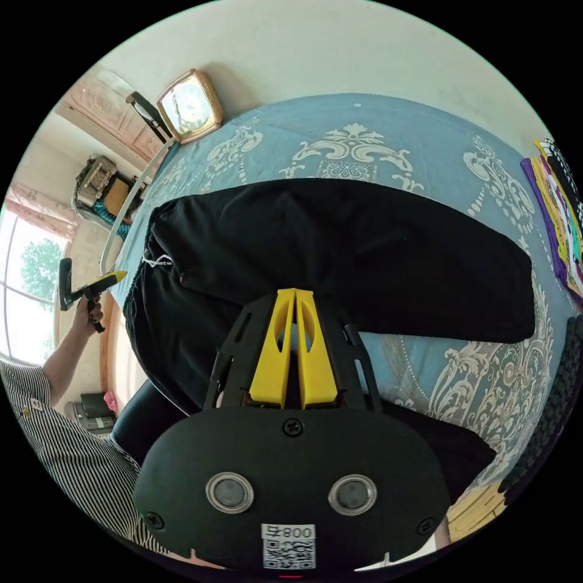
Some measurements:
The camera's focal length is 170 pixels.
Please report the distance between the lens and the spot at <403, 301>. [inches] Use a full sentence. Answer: From the lens, the spot at <403, 301> is about 7.2 in away.
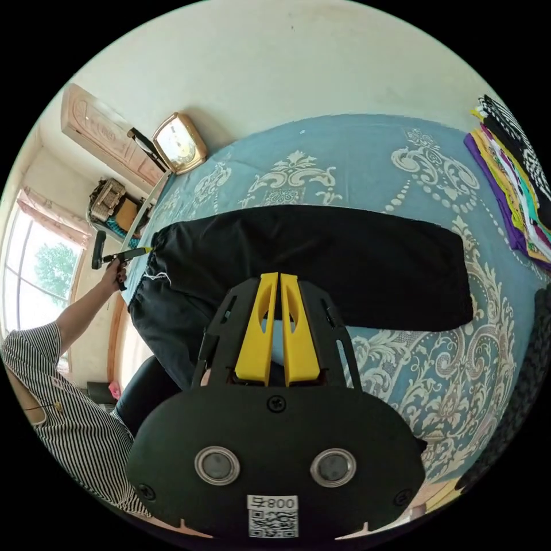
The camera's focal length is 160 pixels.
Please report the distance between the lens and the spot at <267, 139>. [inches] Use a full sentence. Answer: From the lens, the spot at <267, 139> is about 19.2 in away.
